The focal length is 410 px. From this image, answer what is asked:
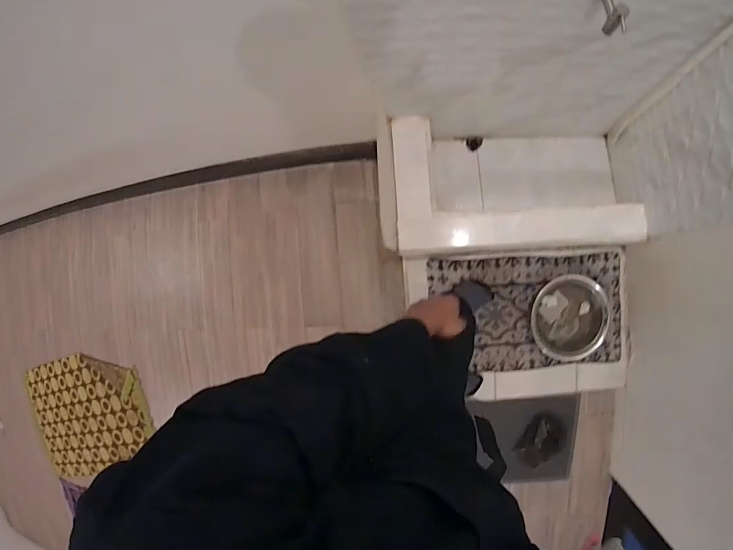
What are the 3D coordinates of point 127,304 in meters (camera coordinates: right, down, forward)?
(-1.064, 0.128, 1.603)

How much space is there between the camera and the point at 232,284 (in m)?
1.541

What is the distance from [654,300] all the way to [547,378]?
18.14 inches

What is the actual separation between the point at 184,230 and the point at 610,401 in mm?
1798

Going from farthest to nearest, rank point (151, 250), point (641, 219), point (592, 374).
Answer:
point (151, 250) → point (592, 374) → point (641, 219)

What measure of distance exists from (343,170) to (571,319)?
976 millimetres

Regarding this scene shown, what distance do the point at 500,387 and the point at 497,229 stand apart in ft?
1.762

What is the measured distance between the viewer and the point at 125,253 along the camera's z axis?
160.6 centimetres

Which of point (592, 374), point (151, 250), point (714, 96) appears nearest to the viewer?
point (714, 96)

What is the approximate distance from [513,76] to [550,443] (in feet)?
4.105

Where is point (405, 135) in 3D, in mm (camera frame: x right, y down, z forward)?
(108, -402, 1139)

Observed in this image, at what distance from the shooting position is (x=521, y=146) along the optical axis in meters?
1.299

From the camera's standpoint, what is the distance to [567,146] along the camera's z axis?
4.182 ft

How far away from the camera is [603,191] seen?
1.259 meters

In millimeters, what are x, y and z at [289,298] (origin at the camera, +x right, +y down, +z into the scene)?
(-284, 88, 1511)

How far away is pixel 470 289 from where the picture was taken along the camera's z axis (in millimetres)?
1305

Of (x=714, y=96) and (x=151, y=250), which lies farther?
(x=151, y=250)

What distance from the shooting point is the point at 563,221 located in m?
1.149

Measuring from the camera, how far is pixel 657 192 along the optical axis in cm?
93.9

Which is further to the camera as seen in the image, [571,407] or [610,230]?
[571,407]

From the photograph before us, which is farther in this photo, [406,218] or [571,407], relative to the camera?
[571,407]

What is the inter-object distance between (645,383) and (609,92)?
0.868m

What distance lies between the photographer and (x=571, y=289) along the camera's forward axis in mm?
1226
